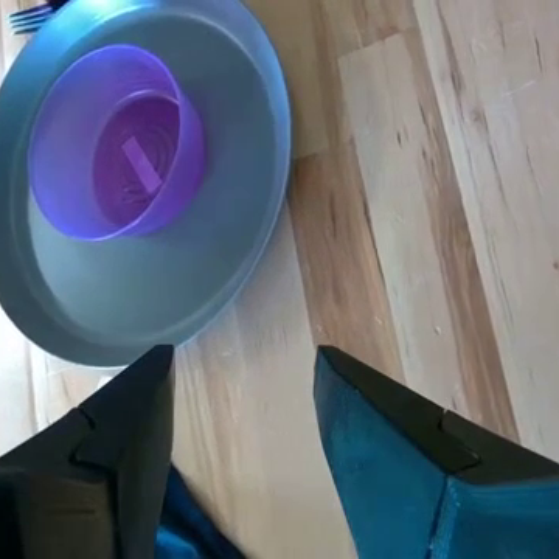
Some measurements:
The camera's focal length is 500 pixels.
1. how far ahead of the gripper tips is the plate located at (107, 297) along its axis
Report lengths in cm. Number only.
23.1
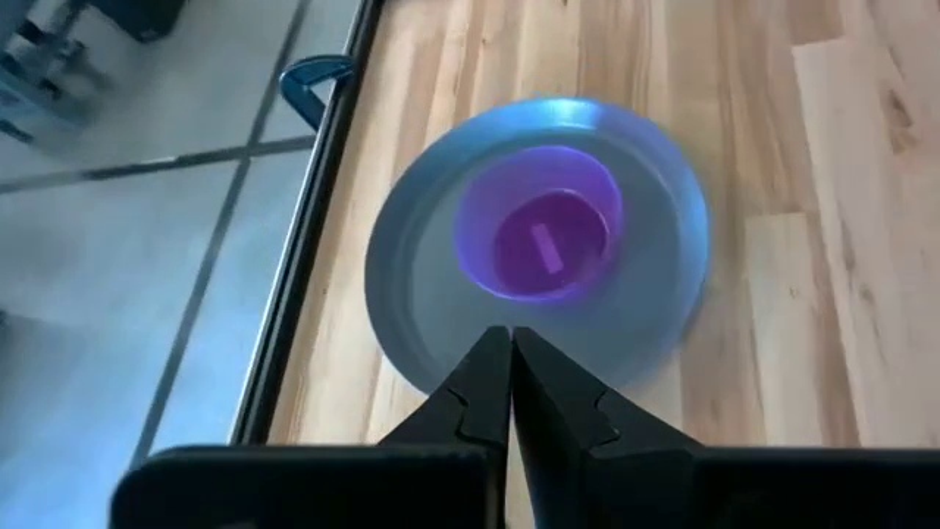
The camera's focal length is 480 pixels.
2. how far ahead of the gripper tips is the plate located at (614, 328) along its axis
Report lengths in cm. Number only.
19.5
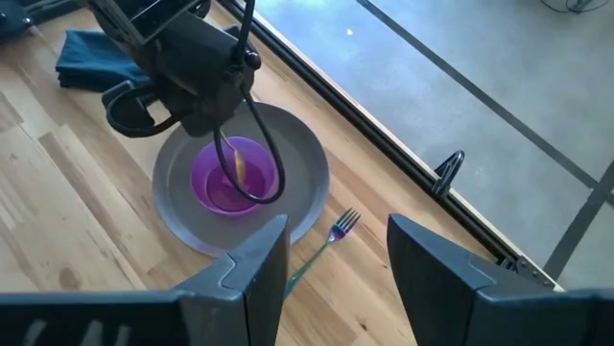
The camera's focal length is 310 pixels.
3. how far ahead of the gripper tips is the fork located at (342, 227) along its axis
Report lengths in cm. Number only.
32.8
